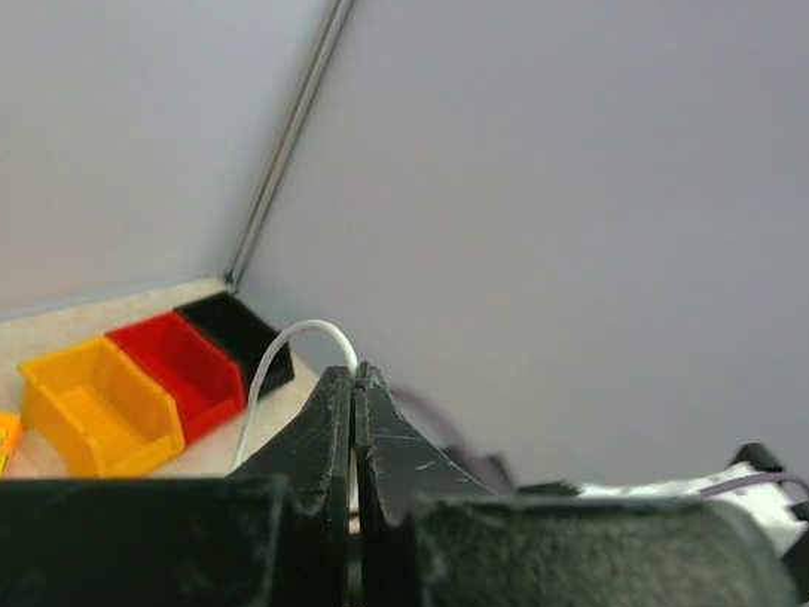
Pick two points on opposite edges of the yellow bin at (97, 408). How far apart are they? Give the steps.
Physical span ≈ 14.6 cm
Edge pixels: (41, 432), (163, 391)
Span in pixels = √((163 - 41)² + (432 - 391)²) = 129 px
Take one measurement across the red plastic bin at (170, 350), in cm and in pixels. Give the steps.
Physical span ≈ 18.3 cm
Edge pixels: (149, 319), (223, 421)
Span in pixels = √((223 - 149)² + (421 - 319)²) = 126 px
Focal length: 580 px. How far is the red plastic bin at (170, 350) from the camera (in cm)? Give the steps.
Depth = focal length · physical span / span in pixels = 580 · 18.3 / 126 = 84.2 cm
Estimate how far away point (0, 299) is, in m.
0.810
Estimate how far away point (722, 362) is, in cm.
71.0
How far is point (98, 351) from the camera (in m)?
0.754
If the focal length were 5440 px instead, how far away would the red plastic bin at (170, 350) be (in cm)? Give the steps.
Depth = focal length · physical span / span in pixels = 5440 · 18.3 / 126 = 790.1 cm
